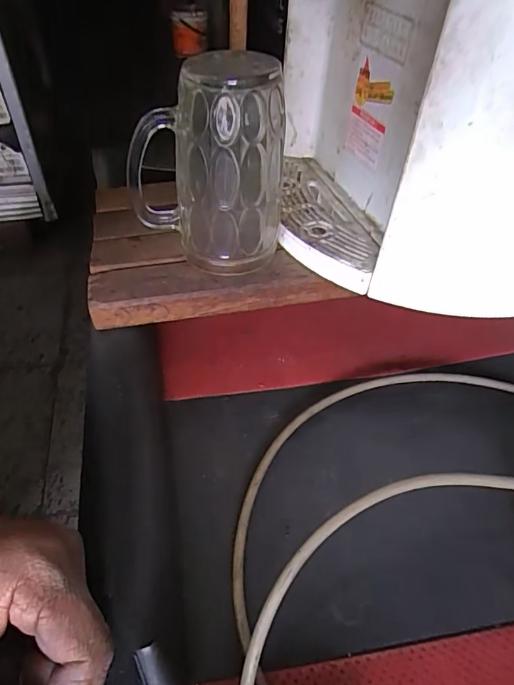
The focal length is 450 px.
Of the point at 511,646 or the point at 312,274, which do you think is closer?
the point at 511,646

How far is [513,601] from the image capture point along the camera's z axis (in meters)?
0.263

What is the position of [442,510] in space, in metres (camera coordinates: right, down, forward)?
(0.113, 0.105, 0.285)

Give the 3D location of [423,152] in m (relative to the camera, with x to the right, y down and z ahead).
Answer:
(0.088, -0.102, 0.263)

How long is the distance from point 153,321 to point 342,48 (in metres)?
0.260

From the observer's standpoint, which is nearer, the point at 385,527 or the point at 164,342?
the point at 385,527

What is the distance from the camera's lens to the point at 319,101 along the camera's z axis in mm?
415

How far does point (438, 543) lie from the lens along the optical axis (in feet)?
0.900

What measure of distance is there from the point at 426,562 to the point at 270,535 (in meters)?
0.091

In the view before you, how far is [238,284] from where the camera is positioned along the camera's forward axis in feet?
1.117

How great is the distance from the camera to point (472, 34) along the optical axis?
0.226 meters

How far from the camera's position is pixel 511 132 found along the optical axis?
24.7 centimetres

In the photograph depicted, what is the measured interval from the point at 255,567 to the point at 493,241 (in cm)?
23.8

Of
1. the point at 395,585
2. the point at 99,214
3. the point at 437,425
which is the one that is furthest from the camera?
the point at 99,214

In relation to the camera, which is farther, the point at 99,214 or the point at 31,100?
the point at 31,100

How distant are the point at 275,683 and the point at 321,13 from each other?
46.0 cm

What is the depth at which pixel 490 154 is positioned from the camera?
25.6cm

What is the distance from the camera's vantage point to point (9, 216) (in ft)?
3.282

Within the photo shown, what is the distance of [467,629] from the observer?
0.249 meters

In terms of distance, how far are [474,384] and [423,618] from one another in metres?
0.180

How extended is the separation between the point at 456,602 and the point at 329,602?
7.2 cm

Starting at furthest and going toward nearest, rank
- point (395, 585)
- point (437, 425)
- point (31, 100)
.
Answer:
1. point (31, 100)
2. point (437, 425)
3. point (395, 585)

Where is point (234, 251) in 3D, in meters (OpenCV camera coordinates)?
(-0.018, -0.064, 0.331)
